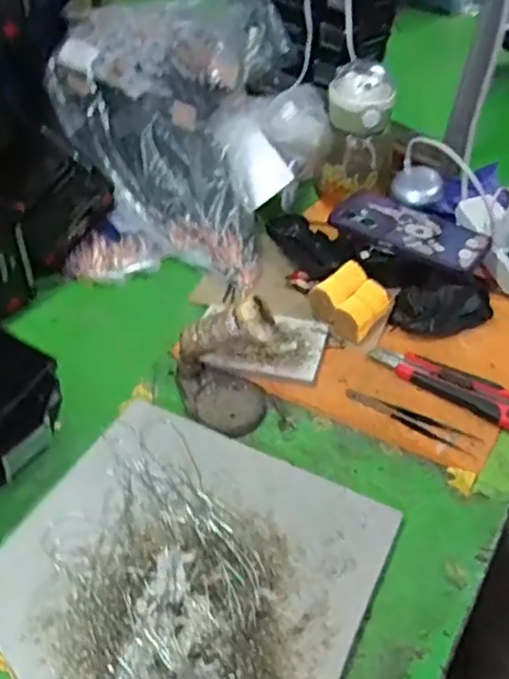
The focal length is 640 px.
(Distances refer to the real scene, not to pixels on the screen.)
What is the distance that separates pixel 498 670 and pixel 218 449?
0.654m

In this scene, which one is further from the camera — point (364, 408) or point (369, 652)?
point (364, 408)

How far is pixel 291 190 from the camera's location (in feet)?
2.666

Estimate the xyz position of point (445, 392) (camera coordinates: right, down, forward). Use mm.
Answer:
(180, 50, 588)

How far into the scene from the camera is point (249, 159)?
773mm

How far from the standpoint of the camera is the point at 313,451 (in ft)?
1.804

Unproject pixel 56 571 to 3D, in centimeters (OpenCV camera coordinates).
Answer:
(-14.0, 16.6, 45.3)

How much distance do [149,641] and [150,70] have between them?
24.42 inches

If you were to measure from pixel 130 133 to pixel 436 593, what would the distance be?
1.861ft

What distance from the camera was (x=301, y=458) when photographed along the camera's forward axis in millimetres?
545

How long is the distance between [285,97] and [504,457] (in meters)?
0.513

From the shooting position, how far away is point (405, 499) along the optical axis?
0.517 meters

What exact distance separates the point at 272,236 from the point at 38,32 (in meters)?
0.354

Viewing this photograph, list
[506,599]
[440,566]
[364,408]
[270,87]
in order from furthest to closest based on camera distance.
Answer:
[270,87], [506,599], [364,408], [440,566]

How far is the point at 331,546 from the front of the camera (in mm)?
470

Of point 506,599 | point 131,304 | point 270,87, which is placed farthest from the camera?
point 270,87

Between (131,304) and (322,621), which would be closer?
(322,621)

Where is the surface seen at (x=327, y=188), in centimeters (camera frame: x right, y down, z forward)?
(9.3, -18.7, 81.0)

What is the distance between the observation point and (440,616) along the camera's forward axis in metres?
0.440

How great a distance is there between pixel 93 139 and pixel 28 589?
1.647 feet

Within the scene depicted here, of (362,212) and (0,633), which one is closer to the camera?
(0,633)

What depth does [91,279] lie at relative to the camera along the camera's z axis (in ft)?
2.311

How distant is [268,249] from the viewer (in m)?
0.757
